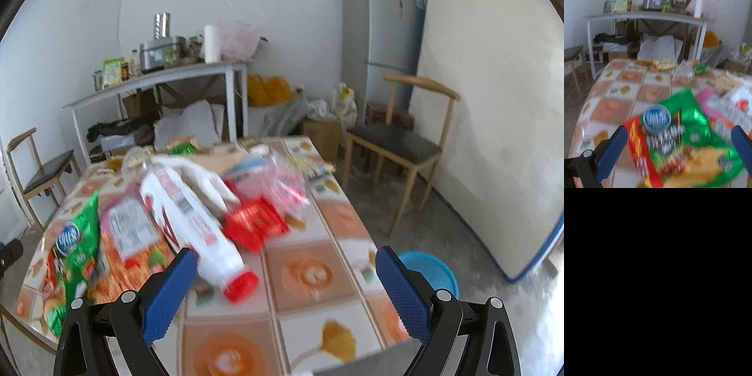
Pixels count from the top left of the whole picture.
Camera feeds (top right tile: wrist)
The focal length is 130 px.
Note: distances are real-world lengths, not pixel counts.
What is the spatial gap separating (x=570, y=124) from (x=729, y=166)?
1.056 m

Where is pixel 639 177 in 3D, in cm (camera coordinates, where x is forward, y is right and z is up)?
(17.6, -3.6, -13.5)

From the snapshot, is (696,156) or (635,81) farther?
(635,81)

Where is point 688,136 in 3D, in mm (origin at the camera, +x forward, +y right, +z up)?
(205, 51, -73)

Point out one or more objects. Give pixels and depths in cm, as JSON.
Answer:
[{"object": "green snack bag", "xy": [694, 156], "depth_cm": 17.3}, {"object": "table", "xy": [628, 94], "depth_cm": 37.2}]

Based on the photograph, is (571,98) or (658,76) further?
(571,98)

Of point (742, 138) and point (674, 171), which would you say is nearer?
point (742, 138)

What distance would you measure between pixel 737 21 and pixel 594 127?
237.7 cm

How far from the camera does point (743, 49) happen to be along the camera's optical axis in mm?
1575

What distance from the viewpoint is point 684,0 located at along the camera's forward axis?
95.5 centimetres

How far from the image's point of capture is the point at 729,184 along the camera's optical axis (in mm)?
154

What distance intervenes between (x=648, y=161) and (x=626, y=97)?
0.206 meters

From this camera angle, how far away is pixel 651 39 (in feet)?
4.860

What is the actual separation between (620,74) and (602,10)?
2.049 metres

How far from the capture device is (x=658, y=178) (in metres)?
0.159

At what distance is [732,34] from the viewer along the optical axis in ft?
5.716

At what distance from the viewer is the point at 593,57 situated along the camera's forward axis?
124.1cm

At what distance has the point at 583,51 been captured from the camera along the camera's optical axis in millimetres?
1137
